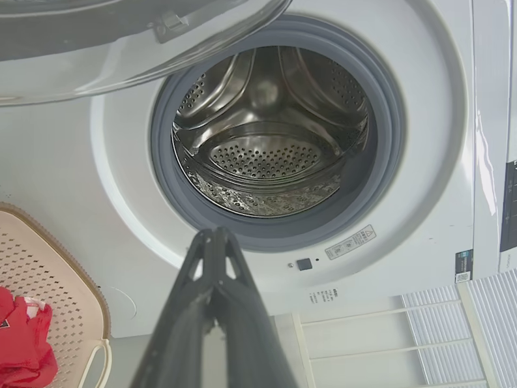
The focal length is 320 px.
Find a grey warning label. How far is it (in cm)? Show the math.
Location: (366, 233)
Endpoints: (328, 256), (373, 230)
Size in pixels = sqrt((373 - 328)^2 + (256 - 230)^2) = 52 px
Physical size: about 8.1 cm
Depth = focal length * physical size / size in pixels = 320 * 8.1 / 52 = 49.8 cm
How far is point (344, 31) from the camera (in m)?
0.363
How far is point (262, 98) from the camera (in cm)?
78.4
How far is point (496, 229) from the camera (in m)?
0.456
